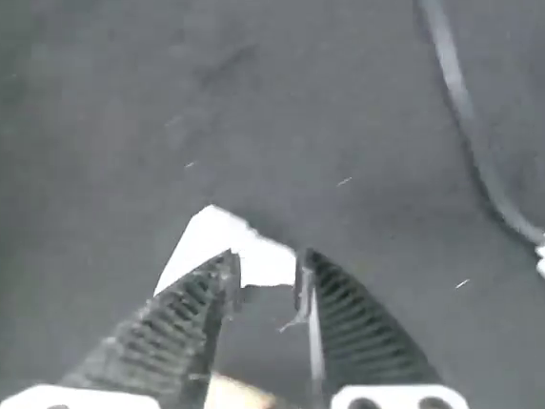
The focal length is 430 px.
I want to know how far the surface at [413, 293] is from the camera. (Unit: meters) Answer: 0.192 m
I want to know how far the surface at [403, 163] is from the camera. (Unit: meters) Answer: 0.173 m
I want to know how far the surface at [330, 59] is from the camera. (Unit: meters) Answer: 0.161 m
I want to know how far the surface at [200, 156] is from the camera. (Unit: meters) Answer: 0.175 m
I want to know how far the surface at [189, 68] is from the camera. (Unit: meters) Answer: 0.163 m
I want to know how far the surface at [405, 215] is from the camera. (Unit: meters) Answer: 0.180 m
